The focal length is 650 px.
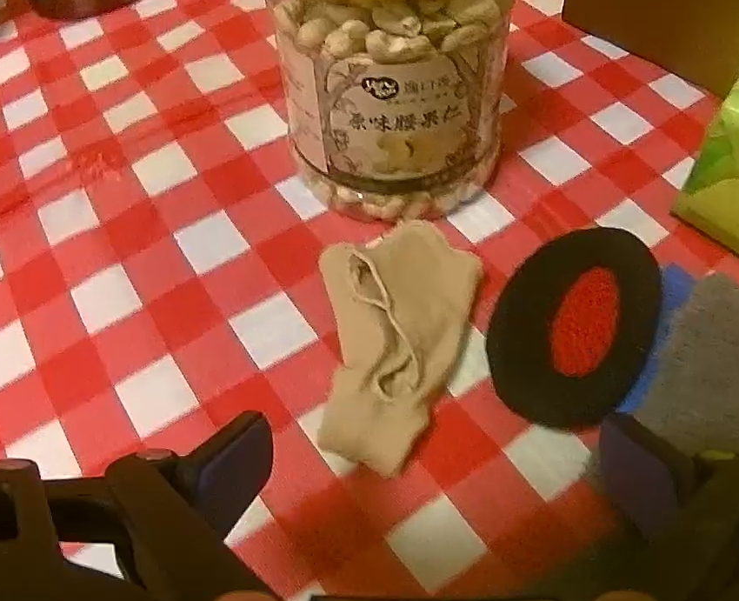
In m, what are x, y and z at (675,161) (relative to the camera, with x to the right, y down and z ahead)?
(0.159, -0.072, 0.308)

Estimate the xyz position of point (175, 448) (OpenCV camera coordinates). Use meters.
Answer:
(-0.073, 0.055, 0.230)

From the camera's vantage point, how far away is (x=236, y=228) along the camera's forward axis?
289 mm

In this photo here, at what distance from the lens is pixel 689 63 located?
33.5 cm

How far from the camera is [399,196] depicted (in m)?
0.276

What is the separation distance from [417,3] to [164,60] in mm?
210

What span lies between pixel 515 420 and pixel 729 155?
141 millimetres

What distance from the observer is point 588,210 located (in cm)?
28.8

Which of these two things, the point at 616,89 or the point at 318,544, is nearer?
the point at 318,544

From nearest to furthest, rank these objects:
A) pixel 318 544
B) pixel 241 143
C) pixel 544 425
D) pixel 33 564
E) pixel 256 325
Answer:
pixel 33 564
pixel 318 544
pixel 544 425
pixel 256 325
pixel 241 143

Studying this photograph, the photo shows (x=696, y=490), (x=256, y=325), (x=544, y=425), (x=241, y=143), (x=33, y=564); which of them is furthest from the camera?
(x=241, y=143)

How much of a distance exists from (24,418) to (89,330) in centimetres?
4.8

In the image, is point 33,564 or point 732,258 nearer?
point 33,564

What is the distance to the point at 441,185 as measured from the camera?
27.6 cm

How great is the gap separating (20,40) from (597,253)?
15.54 inches

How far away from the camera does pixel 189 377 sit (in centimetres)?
24.7

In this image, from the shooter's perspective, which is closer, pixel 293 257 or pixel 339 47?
pixel 339 47

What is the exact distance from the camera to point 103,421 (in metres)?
0.236

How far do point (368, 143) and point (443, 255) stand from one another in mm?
54

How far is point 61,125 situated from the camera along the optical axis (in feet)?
1.076

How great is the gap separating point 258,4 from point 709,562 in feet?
1.329

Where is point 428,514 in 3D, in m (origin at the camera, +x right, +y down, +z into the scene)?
(0.019, 0.075, 0.217)

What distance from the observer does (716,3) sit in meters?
0.294
